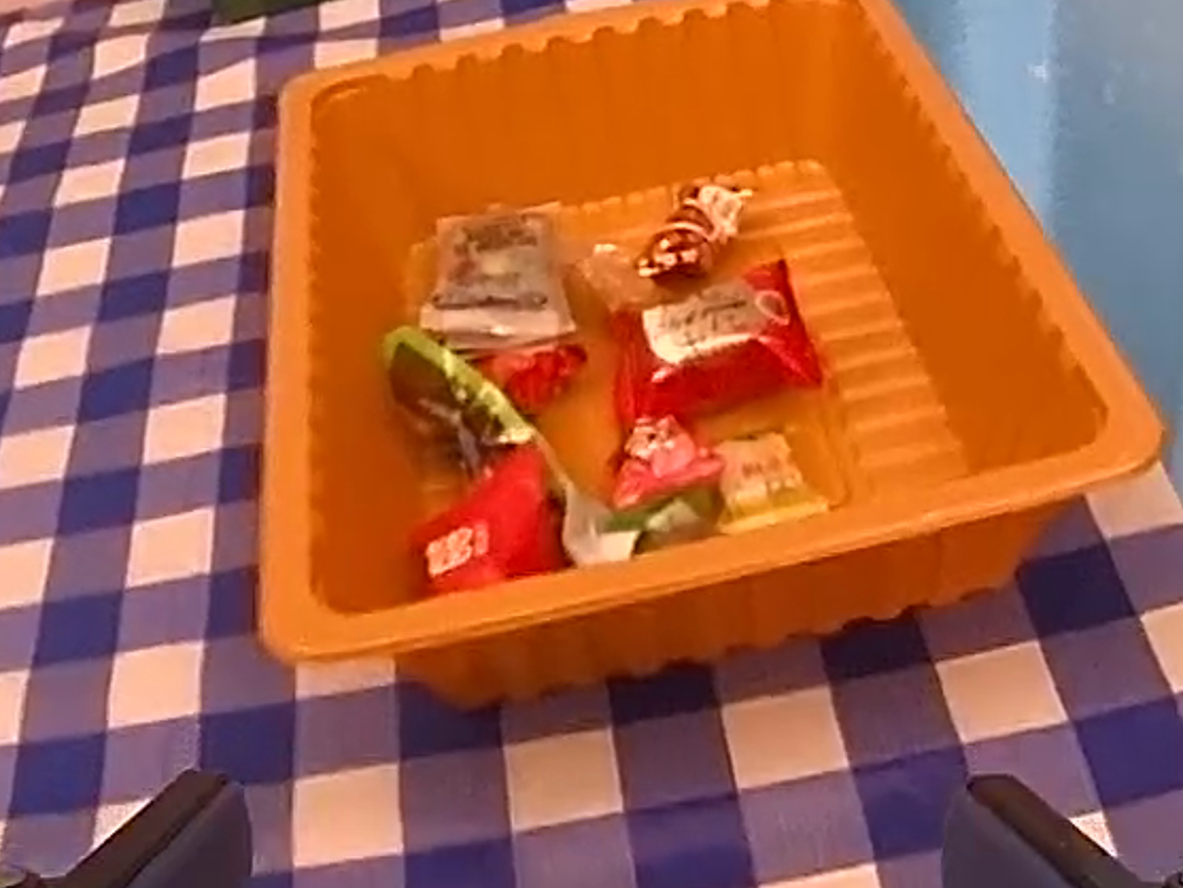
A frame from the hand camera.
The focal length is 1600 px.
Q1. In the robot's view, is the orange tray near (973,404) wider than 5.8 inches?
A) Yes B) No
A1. A

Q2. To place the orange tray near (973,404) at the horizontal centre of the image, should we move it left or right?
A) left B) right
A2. A

